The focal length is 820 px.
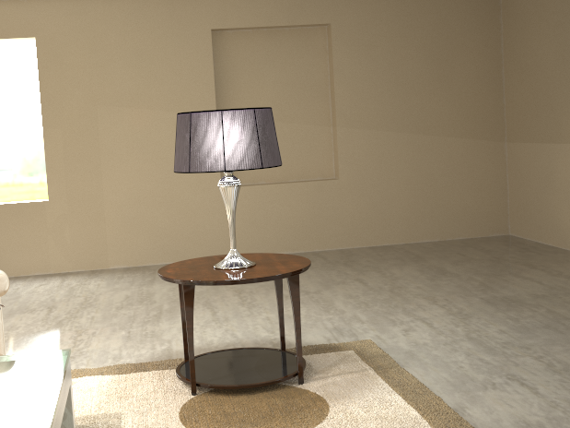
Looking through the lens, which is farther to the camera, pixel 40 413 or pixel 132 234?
pixel 132 234

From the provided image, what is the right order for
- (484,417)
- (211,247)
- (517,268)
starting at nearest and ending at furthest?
1. (484,417)
2. (517,268)
3. (211,247)

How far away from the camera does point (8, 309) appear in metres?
5.38

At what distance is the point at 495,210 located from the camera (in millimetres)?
7406

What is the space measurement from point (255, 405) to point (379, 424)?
524mm

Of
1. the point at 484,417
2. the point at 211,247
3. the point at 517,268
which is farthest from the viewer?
the point at 211,247

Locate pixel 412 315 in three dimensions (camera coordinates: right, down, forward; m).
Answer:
(0.71, 0.57, 4.64)

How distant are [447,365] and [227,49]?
160 inches

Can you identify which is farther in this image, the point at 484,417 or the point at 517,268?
the point at 517,268

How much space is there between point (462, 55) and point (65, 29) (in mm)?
3414

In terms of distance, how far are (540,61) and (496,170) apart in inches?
43.8

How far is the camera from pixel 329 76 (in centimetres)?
715

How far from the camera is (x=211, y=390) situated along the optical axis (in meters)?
3.45

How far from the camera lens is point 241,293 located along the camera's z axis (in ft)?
18.0

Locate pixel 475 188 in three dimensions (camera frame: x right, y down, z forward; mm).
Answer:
(1690, -228, 7348)

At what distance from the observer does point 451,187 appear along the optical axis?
7.30 m

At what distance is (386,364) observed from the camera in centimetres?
370

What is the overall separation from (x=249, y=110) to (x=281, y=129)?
377cm

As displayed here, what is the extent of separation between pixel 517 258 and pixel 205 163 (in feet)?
11.8

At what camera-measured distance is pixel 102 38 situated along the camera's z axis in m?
6.60

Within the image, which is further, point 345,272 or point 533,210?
point 533,210

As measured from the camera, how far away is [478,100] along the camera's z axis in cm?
727

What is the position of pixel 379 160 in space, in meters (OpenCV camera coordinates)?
(0.82, -0.46, 7.16)
